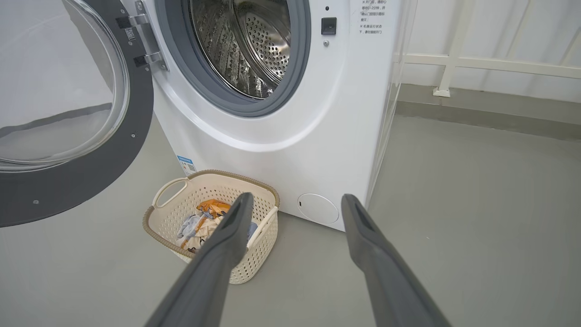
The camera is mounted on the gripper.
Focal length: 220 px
range the white railing seen at x=476, y=63 to the blue label sticker seen at x=186, y=164 (m)	1.185
the white railing seen at x=476, y=63 depth value (m)	0.912
point-to-point distance the door hinge seen at x=145, y=41–the surface at x=229, y=107 (m)	0.211
the blue label sticker seen at x=186, y=164 depth from viewpoint (m)	0.703
